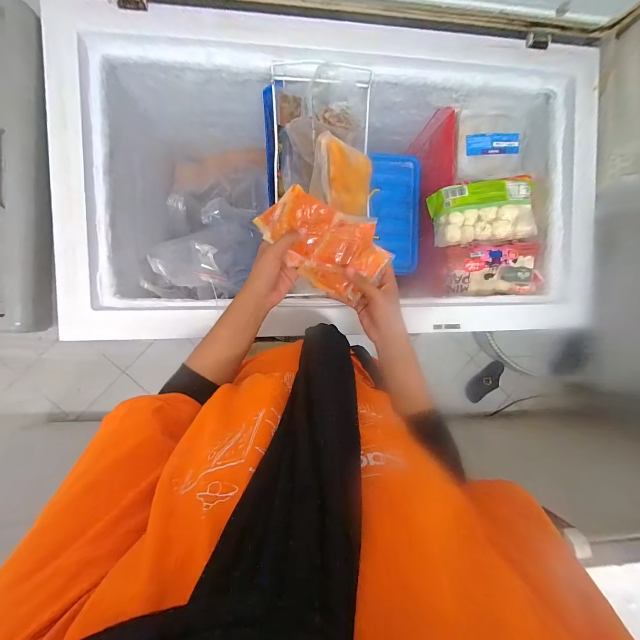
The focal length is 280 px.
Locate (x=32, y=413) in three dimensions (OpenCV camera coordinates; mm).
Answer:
(-1232, 398, 1192)

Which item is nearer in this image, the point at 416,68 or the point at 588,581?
the point at 588,581

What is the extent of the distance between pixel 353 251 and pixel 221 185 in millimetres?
550

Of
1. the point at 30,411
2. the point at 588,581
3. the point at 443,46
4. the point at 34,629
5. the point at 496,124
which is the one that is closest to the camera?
the point at 34,629

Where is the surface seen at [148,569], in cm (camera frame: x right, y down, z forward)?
(-9.1, 13.3, 14.8)

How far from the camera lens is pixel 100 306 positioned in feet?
1.74

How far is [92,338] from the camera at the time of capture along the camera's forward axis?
521 millimetres

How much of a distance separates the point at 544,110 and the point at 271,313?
76.9 cm

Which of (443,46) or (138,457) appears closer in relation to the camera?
(138,457)

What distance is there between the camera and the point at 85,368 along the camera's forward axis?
1.25 m

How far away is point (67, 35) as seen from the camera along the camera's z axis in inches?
19.49

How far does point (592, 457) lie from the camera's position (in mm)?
1262

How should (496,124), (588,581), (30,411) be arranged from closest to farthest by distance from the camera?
1. (588,581)
2. (496,124)
3. (30,411)

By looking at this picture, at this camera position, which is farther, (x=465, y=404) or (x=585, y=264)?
(x=465, y=404)

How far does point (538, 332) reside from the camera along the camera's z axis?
1417 millimetres

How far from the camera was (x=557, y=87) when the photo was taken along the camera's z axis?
610 mm

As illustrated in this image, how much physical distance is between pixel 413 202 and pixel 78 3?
0.79 metres

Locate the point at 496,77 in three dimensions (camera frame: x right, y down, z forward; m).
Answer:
(0.373, -0.511, 0.588)

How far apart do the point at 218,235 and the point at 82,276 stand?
0.917 feet

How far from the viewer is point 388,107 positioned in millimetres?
682

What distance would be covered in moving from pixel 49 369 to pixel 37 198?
1128 mm

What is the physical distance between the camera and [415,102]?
66.5 cm

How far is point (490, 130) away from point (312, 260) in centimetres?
64.0
